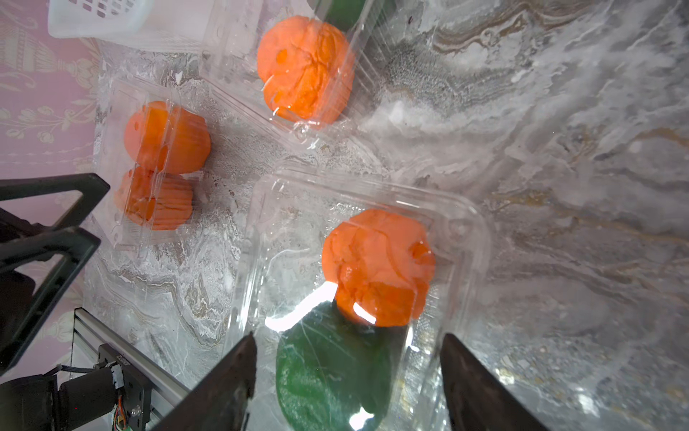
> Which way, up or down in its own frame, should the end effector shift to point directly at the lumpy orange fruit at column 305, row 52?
up
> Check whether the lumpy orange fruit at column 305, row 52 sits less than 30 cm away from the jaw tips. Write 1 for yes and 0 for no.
1
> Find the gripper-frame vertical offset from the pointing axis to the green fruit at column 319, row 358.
down by 3.0 cm
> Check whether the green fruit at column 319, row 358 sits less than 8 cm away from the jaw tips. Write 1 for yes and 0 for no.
1
